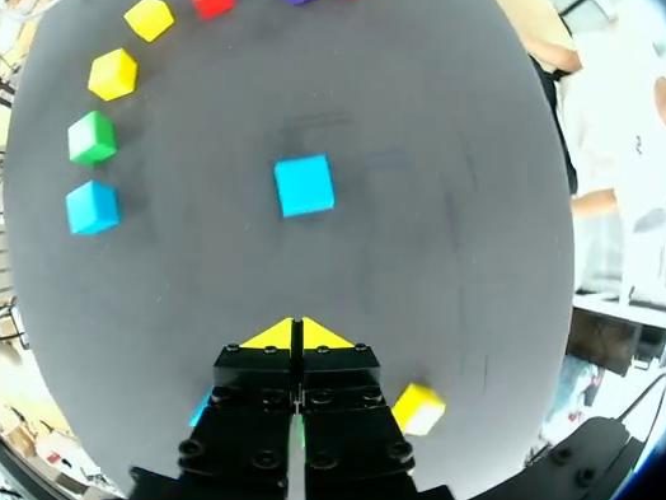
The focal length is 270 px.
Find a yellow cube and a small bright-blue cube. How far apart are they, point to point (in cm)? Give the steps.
Yellow cube: at (113, 73), depth ~ 14.4 cm
Small bright-blue cube: at (303, 178), depth ~ 15.4 cm
Offset in the image plane ~ 17.4 cm
Depth offset = 15.4 - 14.4 = 1.0 cm
Total distance = sqrt(offset in the image plane**2 + depth offset**2) = sqrt(17.4**2 + 1.0**2) = 17.4 cm
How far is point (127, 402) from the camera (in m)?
0.169
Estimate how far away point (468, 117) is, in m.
0.191
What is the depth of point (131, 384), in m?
0.170
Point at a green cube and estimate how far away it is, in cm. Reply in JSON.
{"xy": [90, 136], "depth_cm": 14.2}
